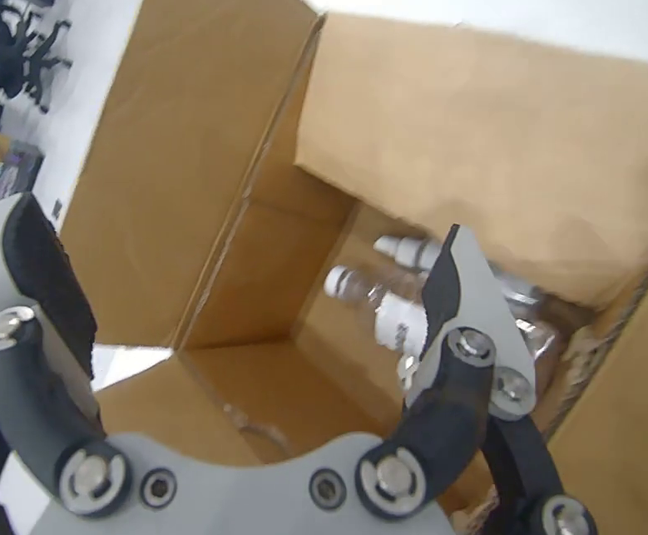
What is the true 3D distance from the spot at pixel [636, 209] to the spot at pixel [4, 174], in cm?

306.7 centimeters

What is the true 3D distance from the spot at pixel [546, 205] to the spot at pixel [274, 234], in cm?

21.4 centimeters

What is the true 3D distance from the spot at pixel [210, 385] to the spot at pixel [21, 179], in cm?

282.4 centimeters

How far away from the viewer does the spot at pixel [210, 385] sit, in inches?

13.3 inches

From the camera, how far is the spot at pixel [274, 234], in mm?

366 millimeters

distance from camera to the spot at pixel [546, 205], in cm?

22.3 centimeters

